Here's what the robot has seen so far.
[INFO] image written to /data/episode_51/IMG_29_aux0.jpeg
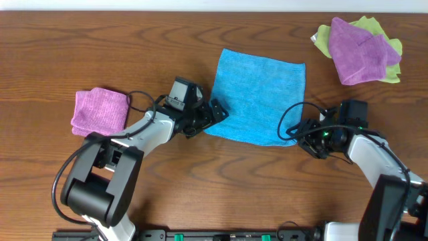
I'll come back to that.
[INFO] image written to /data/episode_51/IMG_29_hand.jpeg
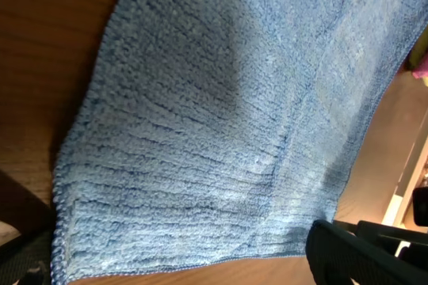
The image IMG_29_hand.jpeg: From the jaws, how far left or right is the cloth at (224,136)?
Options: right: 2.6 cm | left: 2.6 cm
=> right: 2.6 cm
